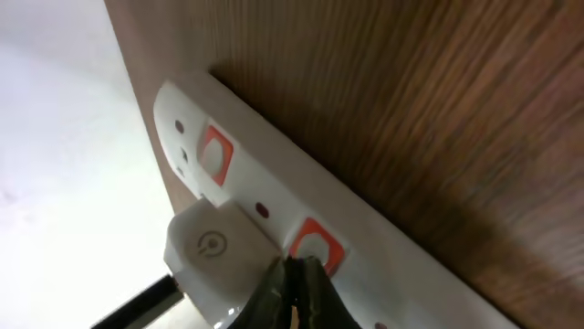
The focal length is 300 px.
farther from camera: the spot at (225, 110) or the red-framed switch at (313, 246)? Answer: spot at (225, 110)
Now determine: the spot at (333, 171) or the spot at (385, 291), which is farther from the camera? Answer: spot at (333, 171)
I want to know how far the white plug at (210, 251) is from the camera. Answer in inches. Round it. Answer: 4
Would you say the spot at (215, 96) or the spot at (298, 196) is farther from the camera? Answer: spot at (215, 96)
Tell me the distance between the white plug at (210, 251) and the spot at (385, 291). Answer in inches. Round it. Answer: 2
